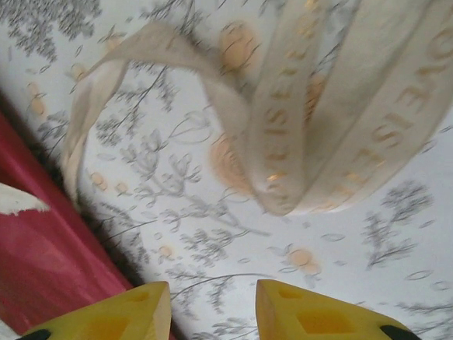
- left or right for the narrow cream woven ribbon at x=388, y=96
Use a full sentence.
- To center on the narrow cream woven ribbon at x=388, y=96, the arm must translate right.
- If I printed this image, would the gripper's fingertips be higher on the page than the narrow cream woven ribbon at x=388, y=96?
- No.
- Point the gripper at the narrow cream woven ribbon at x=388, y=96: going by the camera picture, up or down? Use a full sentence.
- The gripper, to aim squarely at the narrow cream woven ribbon at x=388, y=96, must move in the image up.
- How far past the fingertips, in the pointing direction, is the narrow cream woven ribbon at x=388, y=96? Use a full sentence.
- Only counting the approach direction, the narrow cream woven ribbon at x=388, y=96 is forward of the fingertip plane by 5.3 cm.
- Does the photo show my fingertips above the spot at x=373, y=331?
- Yes.
